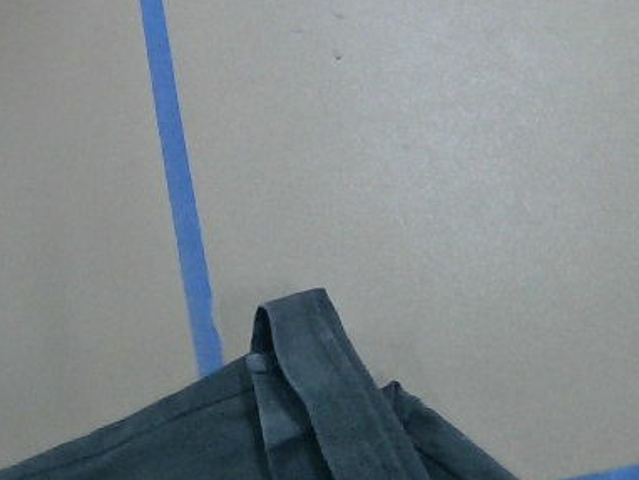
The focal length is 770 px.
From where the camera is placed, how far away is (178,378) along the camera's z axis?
10.59 inches

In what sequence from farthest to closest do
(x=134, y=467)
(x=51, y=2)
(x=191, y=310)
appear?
(x=51, y=2), (x=191, y=310), (x=134, y=467)

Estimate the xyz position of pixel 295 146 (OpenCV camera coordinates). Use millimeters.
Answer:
(-10, -37, 310)

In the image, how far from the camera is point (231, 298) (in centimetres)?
28.3

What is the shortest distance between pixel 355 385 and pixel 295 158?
0.311 feet

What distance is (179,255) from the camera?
0.29 metres

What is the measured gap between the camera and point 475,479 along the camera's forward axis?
0.26 metres

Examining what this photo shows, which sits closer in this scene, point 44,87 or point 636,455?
point 636,455

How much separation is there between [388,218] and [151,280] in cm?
9.3

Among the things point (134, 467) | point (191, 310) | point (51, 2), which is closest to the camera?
point (134, 467)

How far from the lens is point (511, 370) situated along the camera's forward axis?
0.888ft

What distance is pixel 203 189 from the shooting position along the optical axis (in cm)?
30.2

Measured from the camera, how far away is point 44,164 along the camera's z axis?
30.8cm

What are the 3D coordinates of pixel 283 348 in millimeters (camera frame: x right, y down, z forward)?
(-13, 38, 269)

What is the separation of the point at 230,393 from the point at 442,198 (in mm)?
110

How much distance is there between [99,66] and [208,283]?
11.2cm

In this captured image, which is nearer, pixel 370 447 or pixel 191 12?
pixel 370 447

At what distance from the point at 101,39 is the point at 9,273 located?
11.1 cm

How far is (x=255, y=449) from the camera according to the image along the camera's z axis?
0.26 m

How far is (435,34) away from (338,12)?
0.04 metres

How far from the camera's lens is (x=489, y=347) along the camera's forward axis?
274 millimetres

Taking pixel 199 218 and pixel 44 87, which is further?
pixel 44 87

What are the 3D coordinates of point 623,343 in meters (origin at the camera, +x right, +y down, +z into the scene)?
(0.106, 0.036, 0.274)
